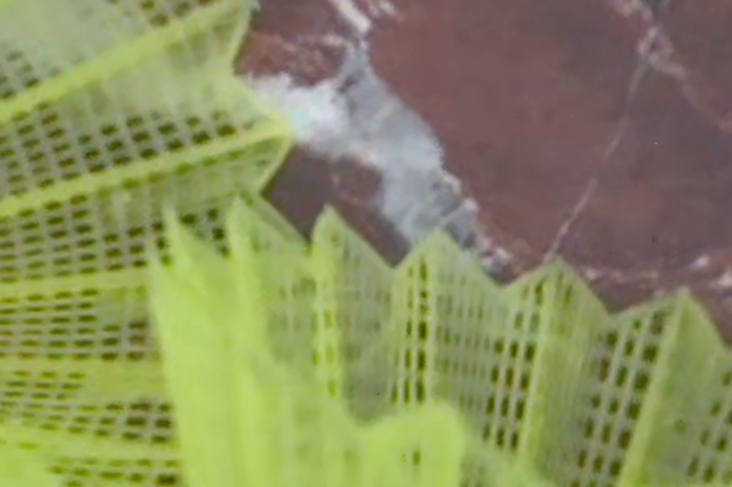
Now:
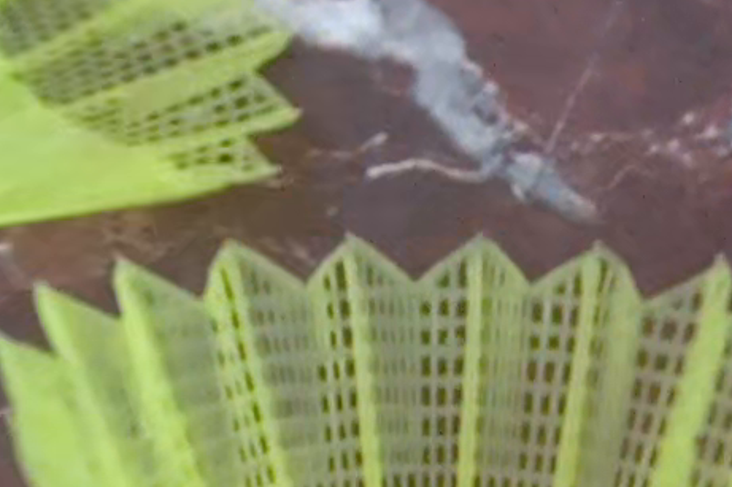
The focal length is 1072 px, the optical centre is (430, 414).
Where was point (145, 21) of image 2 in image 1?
[82, 97]
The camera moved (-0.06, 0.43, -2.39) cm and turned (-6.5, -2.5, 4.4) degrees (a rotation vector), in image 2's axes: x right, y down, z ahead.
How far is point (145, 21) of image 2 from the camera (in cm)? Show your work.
Match in image 1: (82, 97)
Lens distortion: small, but non-square pixels can throw off triangulation
Depth by eye ~ 13.6 cm
